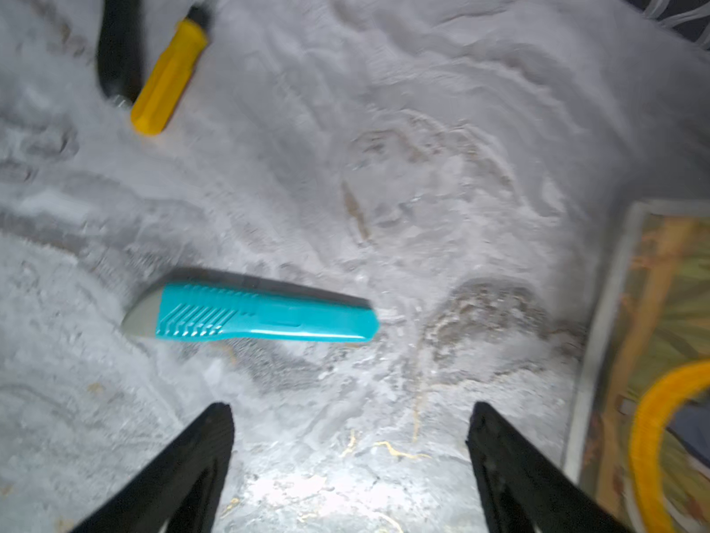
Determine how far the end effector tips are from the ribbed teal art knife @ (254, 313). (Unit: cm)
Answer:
Around 11.3 cm
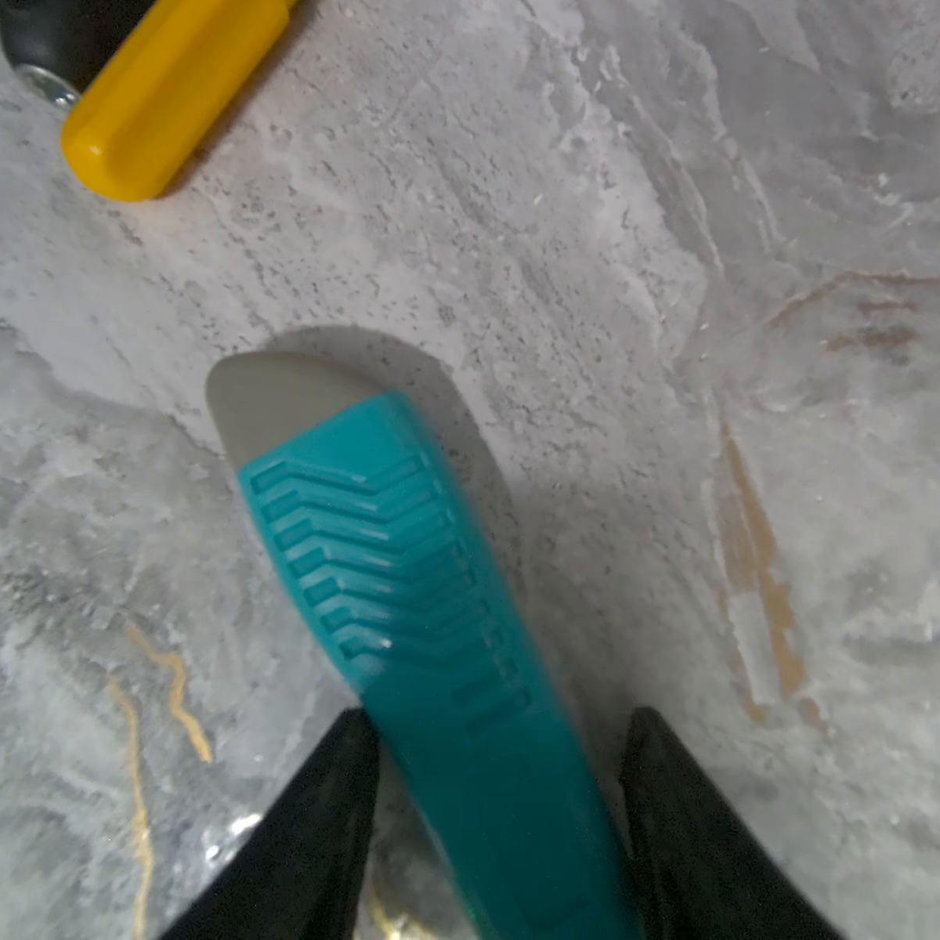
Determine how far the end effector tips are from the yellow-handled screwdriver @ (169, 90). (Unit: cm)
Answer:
Around 12.7 cm
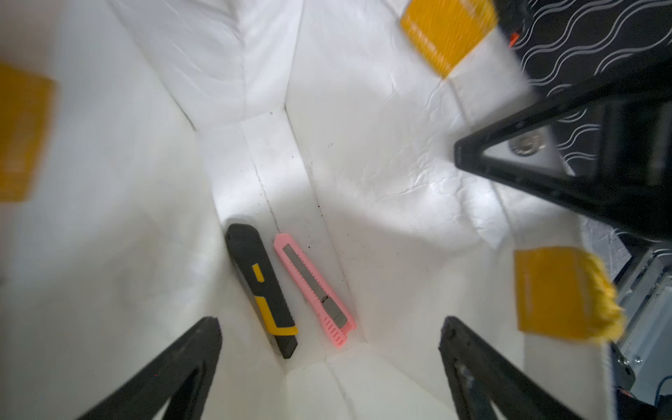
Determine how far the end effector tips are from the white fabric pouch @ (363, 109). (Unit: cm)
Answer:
Around 15.7 cm
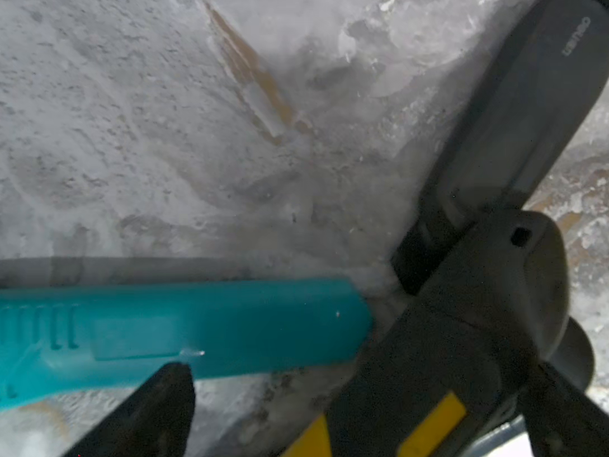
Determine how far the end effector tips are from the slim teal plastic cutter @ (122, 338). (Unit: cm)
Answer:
Around 7.2 cm
